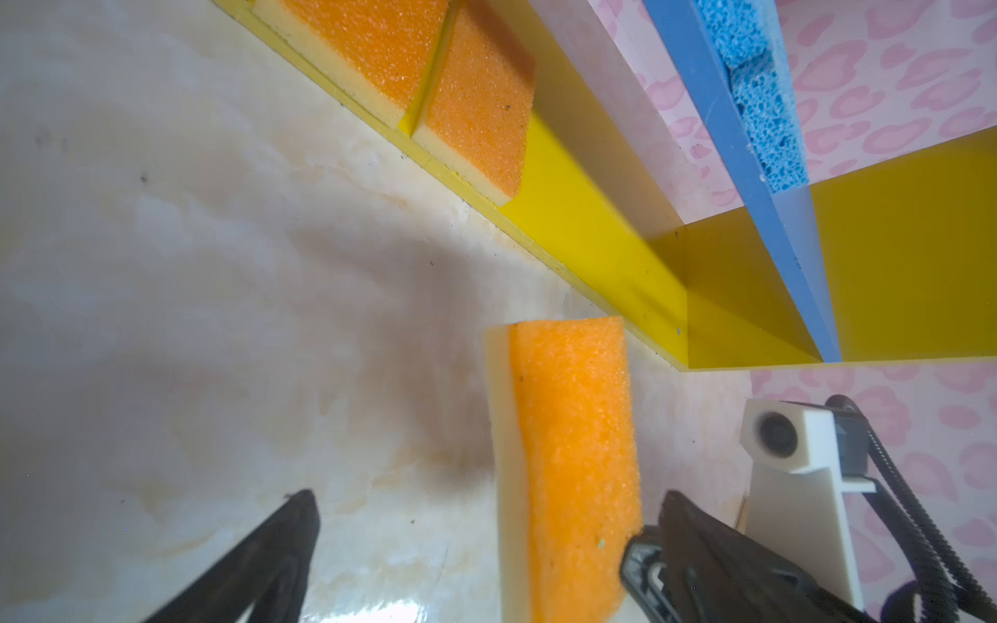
If a pointer landed on the blue sponge at (742, 22) when it was meant for the orange sponge at (472, 126), which direction would correct it, left or right?
A) left B) right
A
To push the orange sponge at (472, 126) toward the blue sponge at (742, 22), which side of the orange sponge at (472, 126) does my hand go on, left or right, from the camera's view?
A) right B) left
B
Would the camera flash's light be weaker by the time it reached the orange sponge at (472, 126) than at the blue sponge at (742, 22)?
A) yes B) no
A
